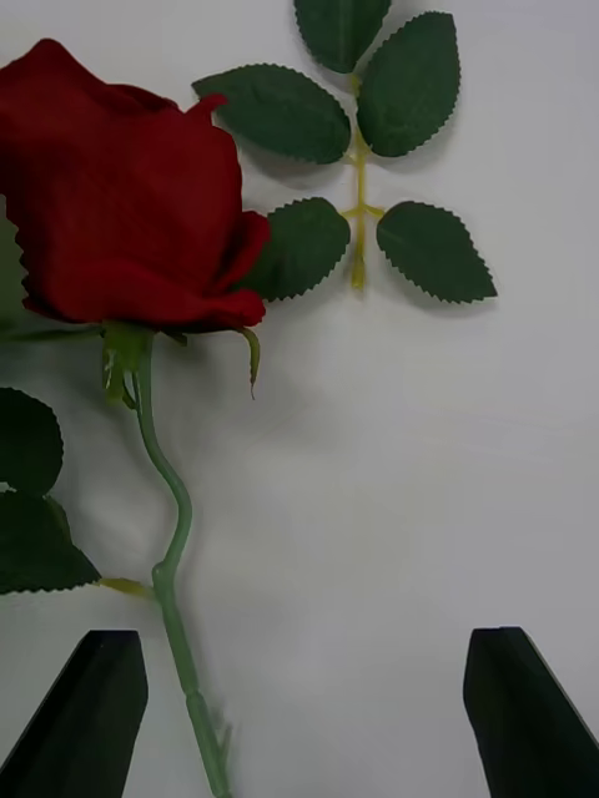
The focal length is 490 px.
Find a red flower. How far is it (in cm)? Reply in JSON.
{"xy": [100, 201], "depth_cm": 10.8}
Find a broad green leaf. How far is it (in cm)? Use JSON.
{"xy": [436, 251], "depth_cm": 16.5}
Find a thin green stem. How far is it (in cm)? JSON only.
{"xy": [212, 754], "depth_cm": 16.3}
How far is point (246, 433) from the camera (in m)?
0.170
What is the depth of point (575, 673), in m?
0.161
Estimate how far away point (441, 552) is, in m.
0.165
